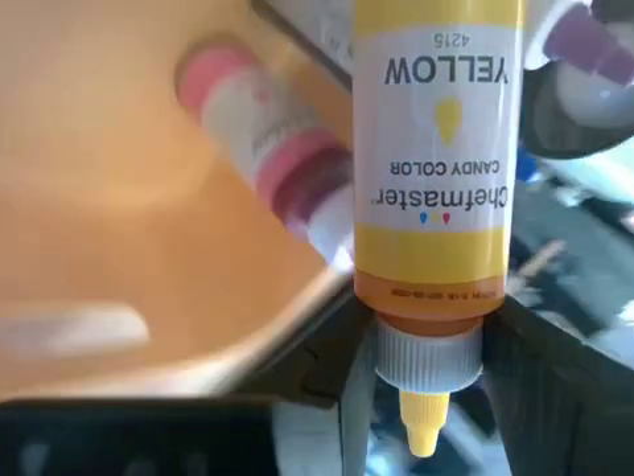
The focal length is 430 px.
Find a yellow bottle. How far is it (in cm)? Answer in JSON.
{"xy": [437, 46], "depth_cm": 7.5}
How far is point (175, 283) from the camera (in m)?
0.166
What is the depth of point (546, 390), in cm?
6.4
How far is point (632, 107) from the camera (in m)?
0.218
